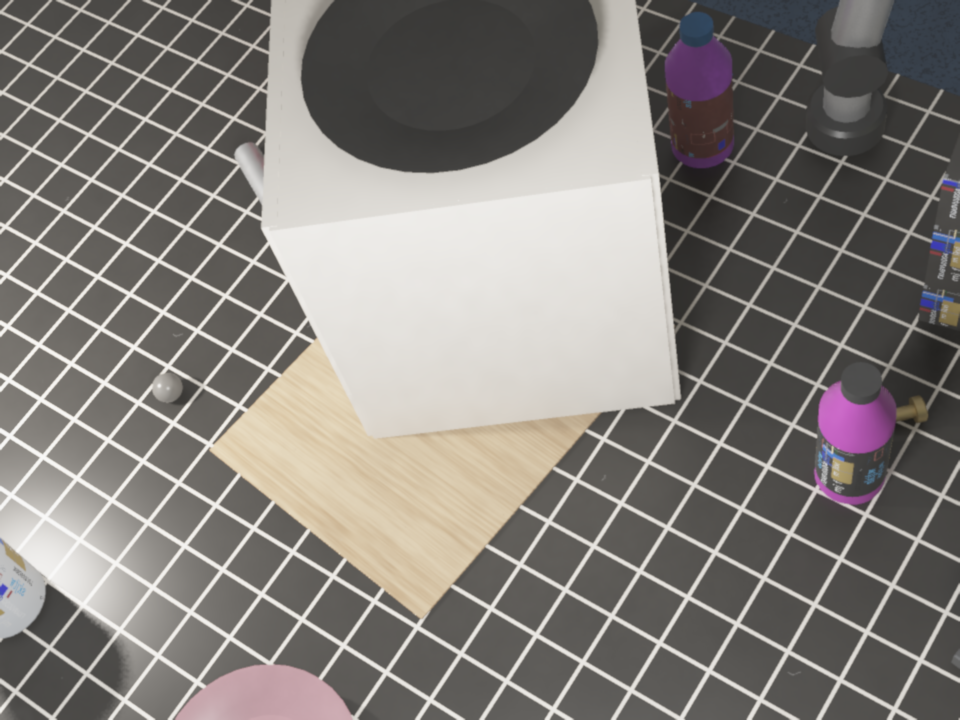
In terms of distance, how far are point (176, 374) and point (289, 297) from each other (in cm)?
13.3

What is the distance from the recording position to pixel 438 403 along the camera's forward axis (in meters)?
1.26

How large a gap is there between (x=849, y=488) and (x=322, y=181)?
499 mm

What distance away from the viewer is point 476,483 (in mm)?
1270

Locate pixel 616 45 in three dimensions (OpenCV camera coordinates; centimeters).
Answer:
(10.1, -23.4, 106.3)

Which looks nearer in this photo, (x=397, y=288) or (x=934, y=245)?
(x=397, y=288)

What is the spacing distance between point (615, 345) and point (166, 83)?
67.5 centimetres

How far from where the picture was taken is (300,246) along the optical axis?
3.438 feet

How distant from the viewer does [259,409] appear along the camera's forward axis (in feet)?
4.42

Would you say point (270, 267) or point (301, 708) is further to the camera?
point (270, 267)

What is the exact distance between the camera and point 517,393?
1.25 meters

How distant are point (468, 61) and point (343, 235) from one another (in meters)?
0.17

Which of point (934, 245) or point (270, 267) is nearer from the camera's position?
point (934, 245)

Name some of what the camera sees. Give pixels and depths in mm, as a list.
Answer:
- plate (445, 77): 1070 mm

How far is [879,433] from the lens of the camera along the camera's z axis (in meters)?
1.10

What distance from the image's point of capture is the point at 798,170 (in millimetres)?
1384

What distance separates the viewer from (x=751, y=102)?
1435 millimetres

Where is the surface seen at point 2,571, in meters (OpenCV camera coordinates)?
(-0.404, 0.179, 1.211)
